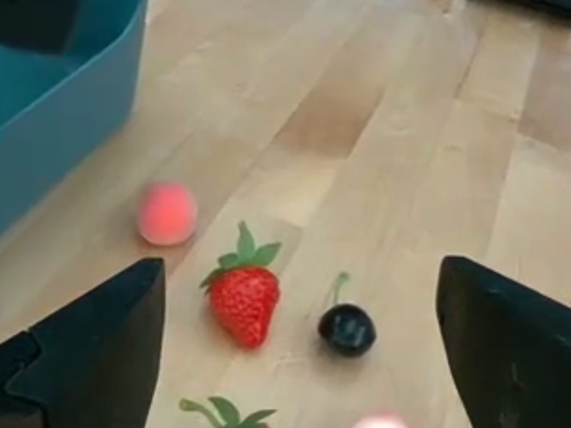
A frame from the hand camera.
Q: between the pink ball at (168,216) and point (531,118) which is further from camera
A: Point (531,118).
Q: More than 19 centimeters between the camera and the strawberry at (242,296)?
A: Yep.
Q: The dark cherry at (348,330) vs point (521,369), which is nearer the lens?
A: Point (521,369).
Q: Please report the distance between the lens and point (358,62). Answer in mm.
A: 459 millimeters.
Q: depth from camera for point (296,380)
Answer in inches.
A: 10.6 inches.
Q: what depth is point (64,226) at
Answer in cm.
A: 31.0 centimeters.
